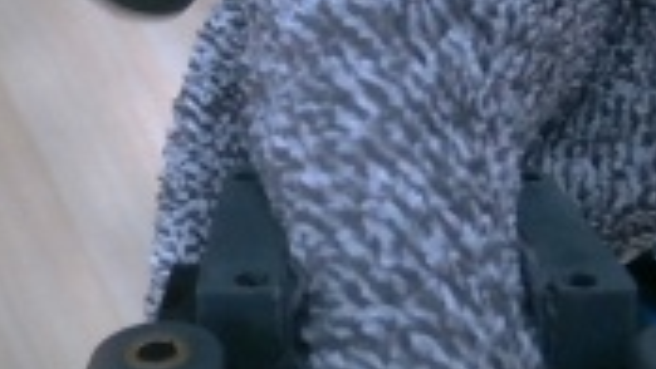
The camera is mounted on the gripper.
### Not the pixel distance, the real one: how far is point (360, 167) from the grey knitted sock at (492, 99)? [mm] No need to be exact. Just the number.
16

### In the actual world, point (582, 58) is how far from point (529, 235)? [mm] No need to be exact. Just the number.
24

### What's the 3D distance point (145, 118) to point (171, 84)? [mm] No need to be exact. Just the number.
12

